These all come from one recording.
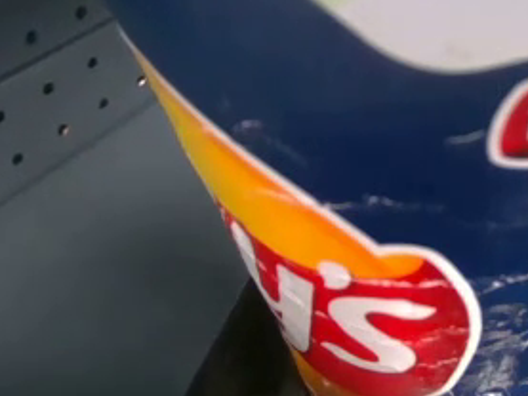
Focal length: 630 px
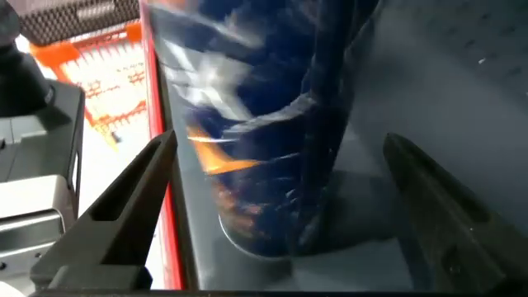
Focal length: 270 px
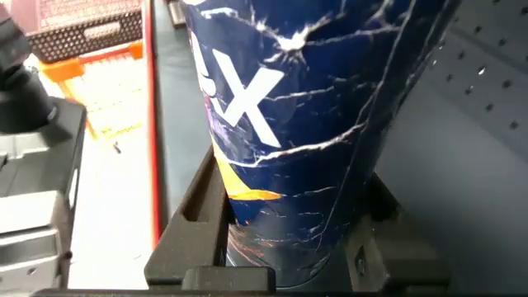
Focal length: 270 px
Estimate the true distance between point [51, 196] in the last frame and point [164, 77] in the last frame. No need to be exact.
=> about 215 mm
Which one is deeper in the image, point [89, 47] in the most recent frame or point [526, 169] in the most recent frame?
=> point [89, 47] in the most recent frame
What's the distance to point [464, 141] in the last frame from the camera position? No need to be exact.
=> about 240 mm
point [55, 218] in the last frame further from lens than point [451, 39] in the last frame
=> yes
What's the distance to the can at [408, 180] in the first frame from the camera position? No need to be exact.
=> about 45 mm
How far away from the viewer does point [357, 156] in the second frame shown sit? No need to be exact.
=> about 212 mm
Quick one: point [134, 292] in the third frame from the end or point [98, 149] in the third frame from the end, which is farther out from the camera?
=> point [98, 149] in the third frame from the end
